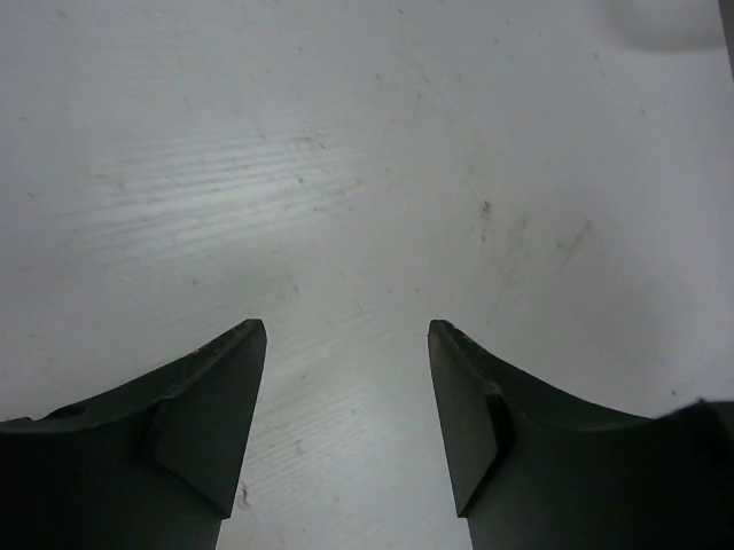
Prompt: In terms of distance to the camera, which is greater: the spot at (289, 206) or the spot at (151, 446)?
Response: The spot at (289, 206).

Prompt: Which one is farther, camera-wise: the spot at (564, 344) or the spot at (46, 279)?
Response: The spot at (564, 344).

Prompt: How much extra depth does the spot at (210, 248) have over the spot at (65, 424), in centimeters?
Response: 12.1 cm.

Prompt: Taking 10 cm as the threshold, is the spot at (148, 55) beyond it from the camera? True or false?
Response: True.

